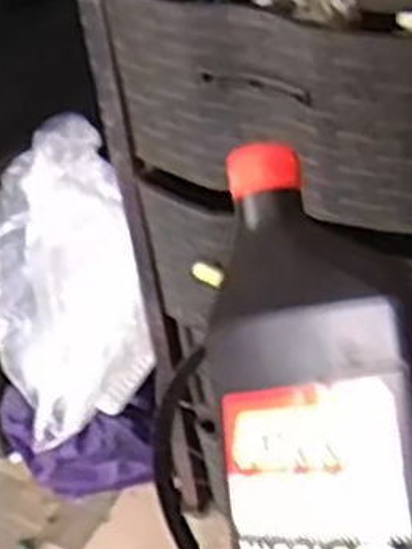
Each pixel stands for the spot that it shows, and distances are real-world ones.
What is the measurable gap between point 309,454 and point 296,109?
449 mm

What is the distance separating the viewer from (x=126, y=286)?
3.759 ft

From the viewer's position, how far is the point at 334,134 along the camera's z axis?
2.469 feet

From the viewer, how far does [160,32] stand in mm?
766

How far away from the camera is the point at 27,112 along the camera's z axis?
1.254m

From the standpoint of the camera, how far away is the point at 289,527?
1.186 feet

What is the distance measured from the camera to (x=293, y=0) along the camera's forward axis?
0.721 m

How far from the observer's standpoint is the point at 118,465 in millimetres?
1337

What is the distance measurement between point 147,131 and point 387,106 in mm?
260

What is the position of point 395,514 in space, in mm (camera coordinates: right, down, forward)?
(64, 80, 329)

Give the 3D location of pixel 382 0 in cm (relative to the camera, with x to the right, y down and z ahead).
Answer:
(12.9, -20.1, 69.0)

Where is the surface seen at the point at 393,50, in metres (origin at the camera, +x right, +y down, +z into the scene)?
(0.133, -0.159, 0.669)

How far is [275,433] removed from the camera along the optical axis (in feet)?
1.202

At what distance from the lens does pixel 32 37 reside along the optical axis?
1191mm

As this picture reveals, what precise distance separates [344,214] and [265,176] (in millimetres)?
416
